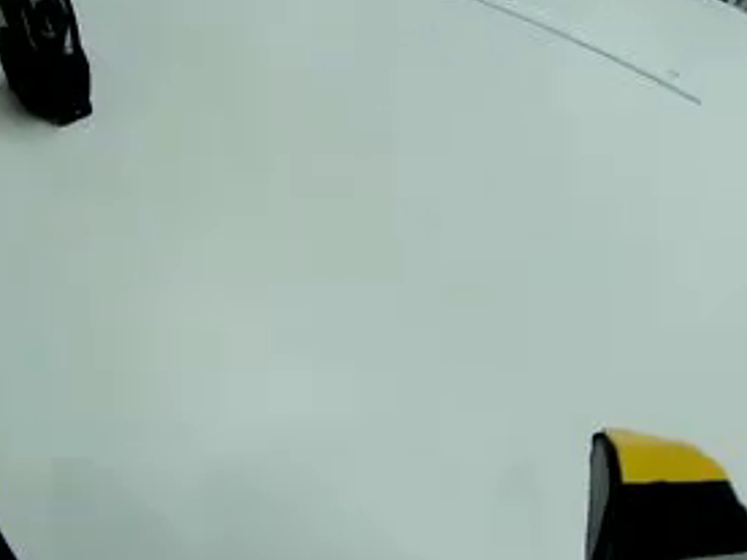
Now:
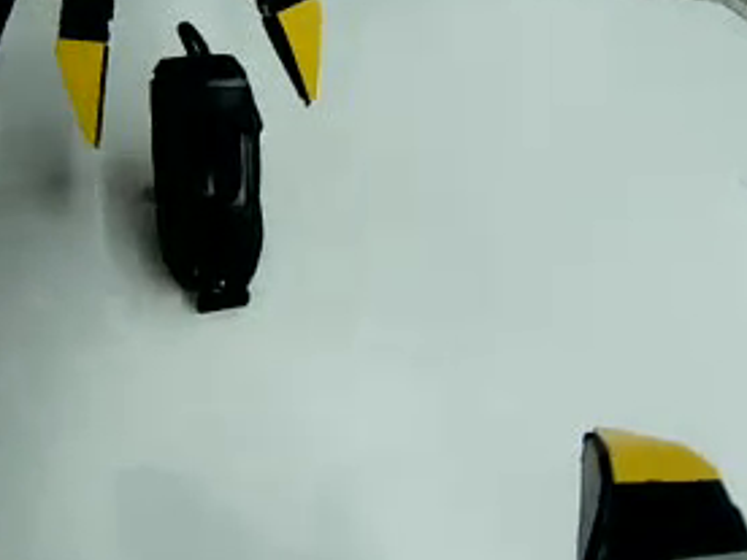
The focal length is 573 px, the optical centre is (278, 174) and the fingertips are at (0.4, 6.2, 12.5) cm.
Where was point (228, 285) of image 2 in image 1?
[71, 103]
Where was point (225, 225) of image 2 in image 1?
[61, 70]
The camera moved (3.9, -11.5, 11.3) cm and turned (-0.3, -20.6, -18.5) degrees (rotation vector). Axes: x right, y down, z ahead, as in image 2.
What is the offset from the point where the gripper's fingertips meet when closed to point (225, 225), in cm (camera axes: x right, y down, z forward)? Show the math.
In image 1: (61, 70)
Lens distortion: too large to triangulate
Depth by eye ≈ 24.1 cm
Right of the camera = (x − centre x) × depth / focal length = (225 − 278) × 24.1 / 573 = -2.2 cm
Down from the camera = (y − centre y) × depth / focal length = (225 − 174) × 24.1 / 573 = 2.1 cm
From the fingertips = (right, down, depth) − fingertips = (-2.2, 2.1, 24.1) − (0.4, 6.2, 12.5) = (-2.6, -4.1, 11.6) cm
If I closed now, would that point be between the fingertips? no
